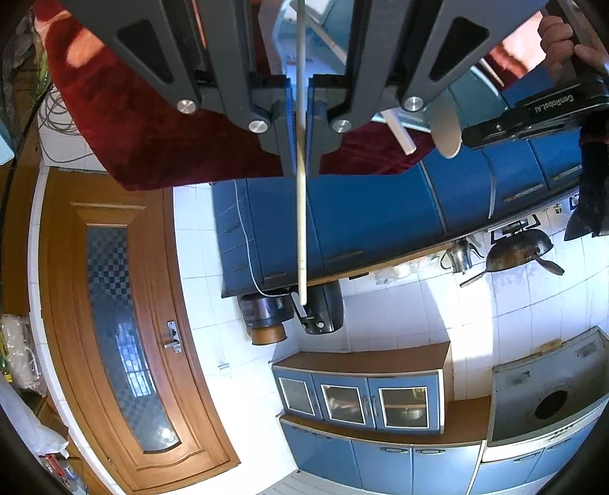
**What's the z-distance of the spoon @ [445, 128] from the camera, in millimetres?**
127mm

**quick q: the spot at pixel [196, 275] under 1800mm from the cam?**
yes

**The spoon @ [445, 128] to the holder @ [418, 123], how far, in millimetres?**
23mm

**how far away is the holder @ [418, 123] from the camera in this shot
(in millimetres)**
143mm

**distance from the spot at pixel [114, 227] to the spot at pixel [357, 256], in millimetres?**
1233mm

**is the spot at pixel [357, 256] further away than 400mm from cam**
yes

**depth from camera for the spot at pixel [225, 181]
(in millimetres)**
1393mm

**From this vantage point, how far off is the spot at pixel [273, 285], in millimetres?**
1072mm

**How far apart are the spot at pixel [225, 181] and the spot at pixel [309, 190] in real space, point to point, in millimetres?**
697mm

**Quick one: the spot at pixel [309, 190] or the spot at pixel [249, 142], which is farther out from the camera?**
the spot at pixel [309, 190]

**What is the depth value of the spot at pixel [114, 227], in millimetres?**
964mm

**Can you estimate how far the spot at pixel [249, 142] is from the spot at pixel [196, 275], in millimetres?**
1190mm

